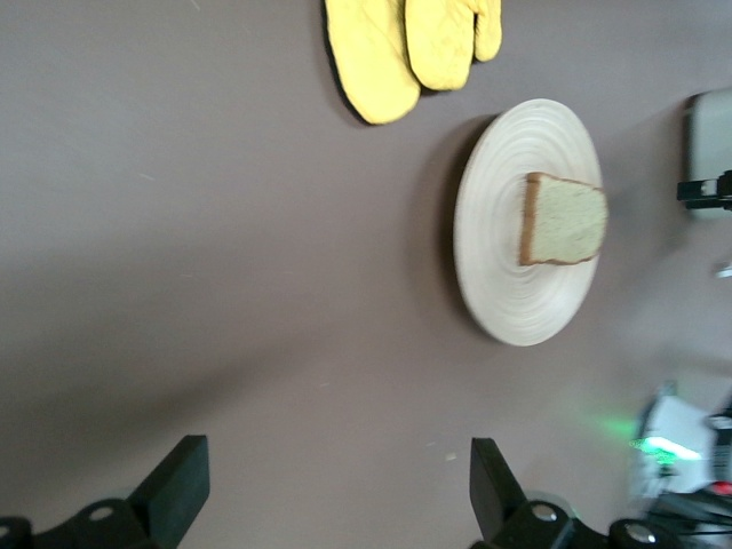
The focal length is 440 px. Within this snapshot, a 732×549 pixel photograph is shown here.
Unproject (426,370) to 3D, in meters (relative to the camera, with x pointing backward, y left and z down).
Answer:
(-0.511, -0.065, 0.104)

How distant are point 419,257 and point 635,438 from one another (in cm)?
77.9

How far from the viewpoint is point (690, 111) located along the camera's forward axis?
85.8 cm

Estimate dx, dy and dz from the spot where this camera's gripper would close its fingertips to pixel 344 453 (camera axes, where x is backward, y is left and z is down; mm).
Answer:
(-288, 15, 116)

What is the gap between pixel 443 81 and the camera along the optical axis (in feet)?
1.416

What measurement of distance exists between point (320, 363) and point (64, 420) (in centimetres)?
20.3

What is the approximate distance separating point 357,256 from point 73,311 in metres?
0.235

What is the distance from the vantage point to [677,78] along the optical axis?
0.834 metres

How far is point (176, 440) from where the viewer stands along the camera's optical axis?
34.5 centimetres

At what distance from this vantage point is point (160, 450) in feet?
1.111

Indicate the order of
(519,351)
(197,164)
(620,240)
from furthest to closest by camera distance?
(620,240), (519,351), (197,164)

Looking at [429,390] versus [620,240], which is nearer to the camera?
[429,390]

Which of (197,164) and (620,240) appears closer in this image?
(197,164)

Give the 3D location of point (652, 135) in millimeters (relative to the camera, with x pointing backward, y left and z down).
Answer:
(-799, -515, -262)

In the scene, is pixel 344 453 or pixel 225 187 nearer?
pixel 225 187

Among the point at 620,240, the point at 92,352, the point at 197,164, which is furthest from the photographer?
the point at 620,240

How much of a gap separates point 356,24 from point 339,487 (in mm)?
441

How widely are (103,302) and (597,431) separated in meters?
0.839

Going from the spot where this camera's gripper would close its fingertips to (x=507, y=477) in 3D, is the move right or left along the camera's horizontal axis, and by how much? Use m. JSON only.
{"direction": "right", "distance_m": 0.048}

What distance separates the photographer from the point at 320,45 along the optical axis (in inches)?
14.86

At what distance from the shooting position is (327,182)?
0.399m

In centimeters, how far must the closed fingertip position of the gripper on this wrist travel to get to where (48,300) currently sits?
23.5

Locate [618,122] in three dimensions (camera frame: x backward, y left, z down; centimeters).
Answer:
(-71.5, -40.4, -25.4)

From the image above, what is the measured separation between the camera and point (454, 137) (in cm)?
49.0

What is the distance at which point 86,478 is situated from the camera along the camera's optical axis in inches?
12.15

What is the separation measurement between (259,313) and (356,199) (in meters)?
0.140

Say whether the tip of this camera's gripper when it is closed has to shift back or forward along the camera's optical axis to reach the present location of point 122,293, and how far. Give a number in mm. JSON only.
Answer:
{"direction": "forward", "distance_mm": 145}
